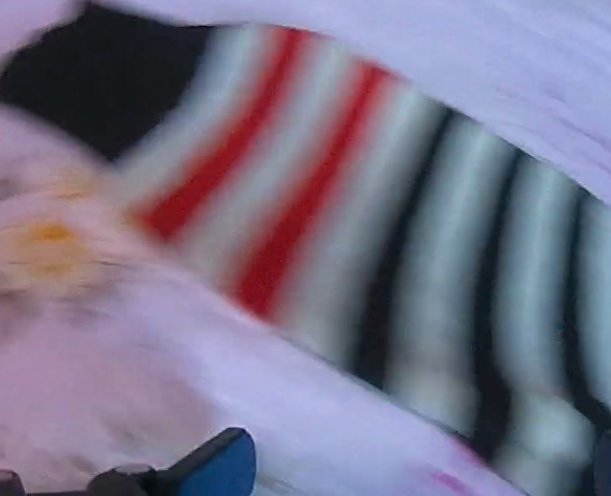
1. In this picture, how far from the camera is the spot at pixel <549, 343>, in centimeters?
The camera is 21.5 cm from the spot at pixel <549, 343>.
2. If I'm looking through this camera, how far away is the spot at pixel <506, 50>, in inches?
Estimated at 12.7 in.
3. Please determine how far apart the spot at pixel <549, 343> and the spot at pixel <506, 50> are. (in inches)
7.2 in
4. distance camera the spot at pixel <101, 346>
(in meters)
Depth: 0.174 m.
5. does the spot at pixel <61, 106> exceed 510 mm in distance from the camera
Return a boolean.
False
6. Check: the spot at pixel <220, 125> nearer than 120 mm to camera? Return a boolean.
False
